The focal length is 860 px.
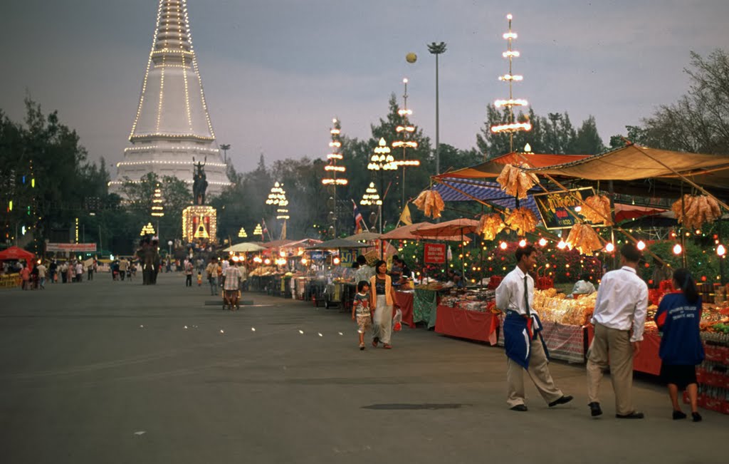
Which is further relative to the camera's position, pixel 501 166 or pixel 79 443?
pixel 501 166

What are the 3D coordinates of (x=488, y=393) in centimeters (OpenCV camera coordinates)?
(145, 189, 1011)

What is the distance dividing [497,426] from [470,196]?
1018cm

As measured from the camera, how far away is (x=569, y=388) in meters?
10.7

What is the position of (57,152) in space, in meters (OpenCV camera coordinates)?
(-24.13, -6.26, 67.69)

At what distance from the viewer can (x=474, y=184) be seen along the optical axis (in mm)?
17719

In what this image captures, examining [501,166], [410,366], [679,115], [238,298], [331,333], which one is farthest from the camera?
[679,115]

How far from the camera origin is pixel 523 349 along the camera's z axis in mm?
8938

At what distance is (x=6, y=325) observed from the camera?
20906 mm

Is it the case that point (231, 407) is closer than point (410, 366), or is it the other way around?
point (231, 407)

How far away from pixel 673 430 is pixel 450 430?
2041mm

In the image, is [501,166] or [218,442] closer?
[218,442]

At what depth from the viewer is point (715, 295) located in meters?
13.3

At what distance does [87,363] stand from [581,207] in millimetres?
8007

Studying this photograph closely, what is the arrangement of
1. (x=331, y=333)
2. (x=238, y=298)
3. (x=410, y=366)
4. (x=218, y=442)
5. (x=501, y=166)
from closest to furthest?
(x=218, y=442) → (x=410, y=366) → (x=501, y=166) → (x=331, y=333) → (x=238, y=298)

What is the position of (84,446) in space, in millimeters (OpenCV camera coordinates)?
(-2350, 1797, 7227)

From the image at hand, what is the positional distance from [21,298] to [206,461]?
31.2m

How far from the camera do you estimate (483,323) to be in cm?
1582

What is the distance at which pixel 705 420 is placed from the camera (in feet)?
27.6

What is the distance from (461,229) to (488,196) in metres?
3.72

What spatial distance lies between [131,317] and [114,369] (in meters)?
11.3

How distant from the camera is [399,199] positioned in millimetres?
73312

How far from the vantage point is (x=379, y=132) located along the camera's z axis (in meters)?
74.7
